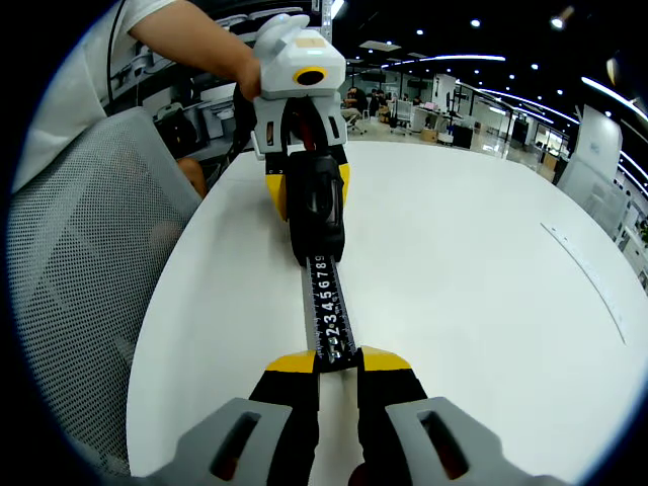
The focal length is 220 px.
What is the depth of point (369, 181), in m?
0.326
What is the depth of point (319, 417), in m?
0.094
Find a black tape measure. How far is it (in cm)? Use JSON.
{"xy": [336, 349], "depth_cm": 11.6}
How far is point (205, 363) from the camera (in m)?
0.114
